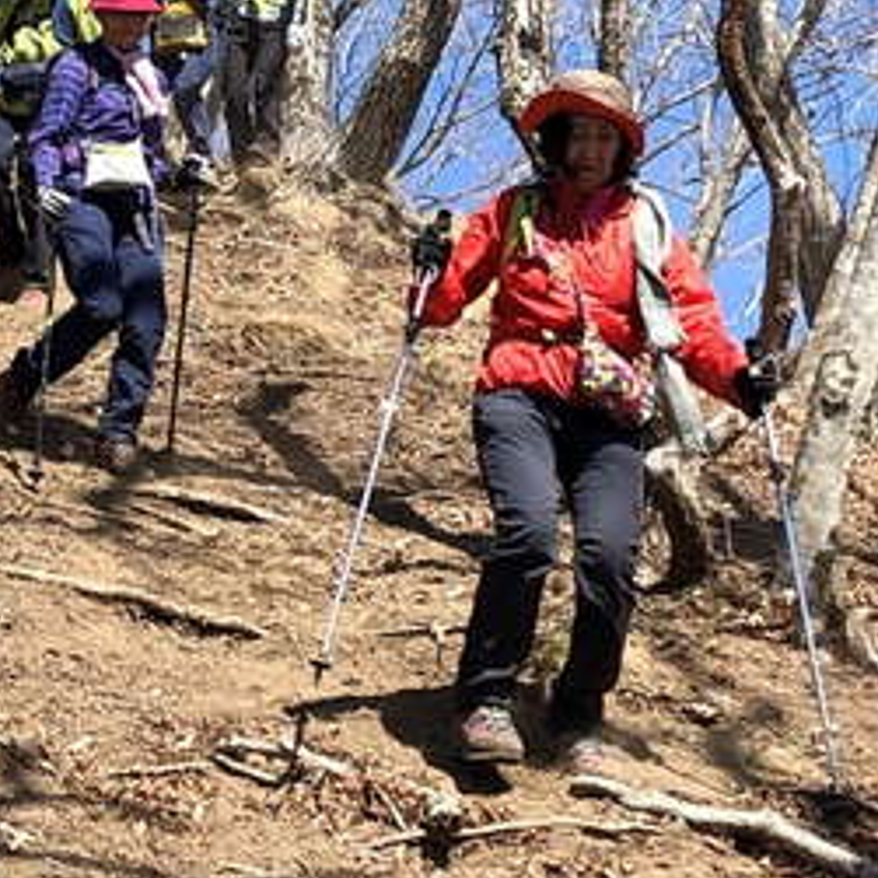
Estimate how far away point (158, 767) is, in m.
4.922
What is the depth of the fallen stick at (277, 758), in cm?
507.0
